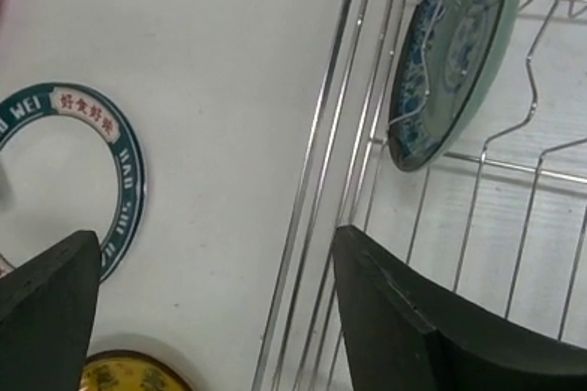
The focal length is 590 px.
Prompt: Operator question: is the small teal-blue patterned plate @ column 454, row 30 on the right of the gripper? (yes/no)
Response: yes

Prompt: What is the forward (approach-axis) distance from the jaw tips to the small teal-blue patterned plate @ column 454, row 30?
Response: 17.6 centimeters

